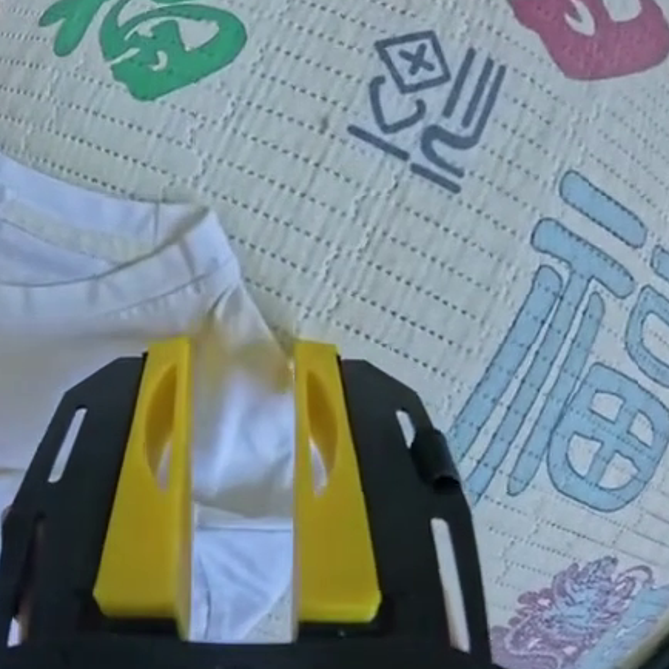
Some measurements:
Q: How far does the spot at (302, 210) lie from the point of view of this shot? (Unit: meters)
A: Looks like 0.196 meters.
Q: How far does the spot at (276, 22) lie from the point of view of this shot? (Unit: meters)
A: Looks like 0.182 meters.
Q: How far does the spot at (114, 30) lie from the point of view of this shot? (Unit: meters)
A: Looks like 0.171 meters.
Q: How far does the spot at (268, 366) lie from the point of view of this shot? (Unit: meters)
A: Looks like 0.201 meters.
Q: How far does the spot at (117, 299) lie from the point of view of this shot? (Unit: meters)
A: Looks like 0.190 meters.
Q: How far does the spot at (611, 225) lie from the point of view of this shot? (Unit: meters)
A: Looks like 0.218 meters.
